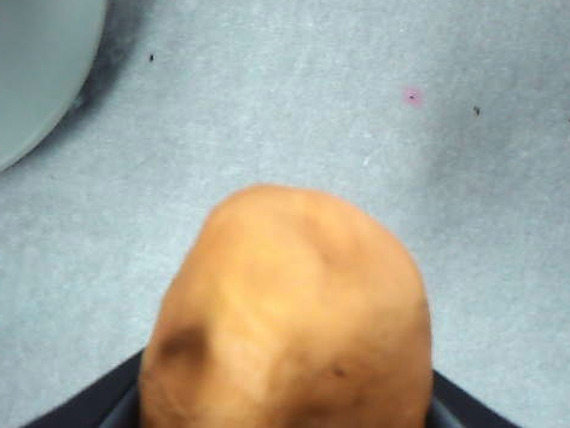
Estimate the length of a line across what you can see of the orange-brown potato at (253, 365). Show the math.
Actual size ≈ 5.2 cm
Endpoints: (142, 361), (432, 374)
Size in the image = √((432 - 142)² + (374 - 361)²) = 290 px
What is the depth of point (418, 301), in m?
0.095
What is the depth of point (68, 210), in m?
0.345
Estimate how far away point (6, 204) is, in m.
0.350
